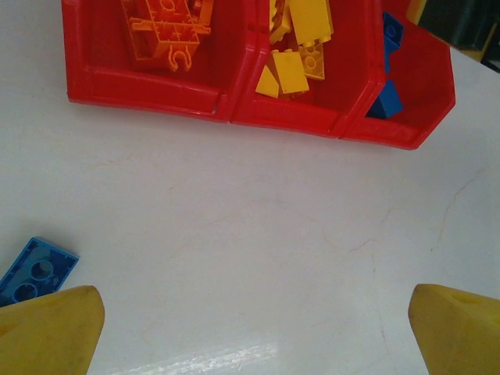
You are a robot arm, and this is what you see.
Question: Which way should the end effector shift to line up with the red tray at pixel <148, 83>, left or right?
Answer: Left

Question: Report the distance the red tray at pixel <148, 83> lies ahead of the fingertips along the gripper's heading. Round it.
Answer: 6 in

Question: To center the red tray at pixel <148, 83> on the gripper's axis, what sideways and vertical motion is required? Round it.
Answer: Left: 3 in, then up: 2 in

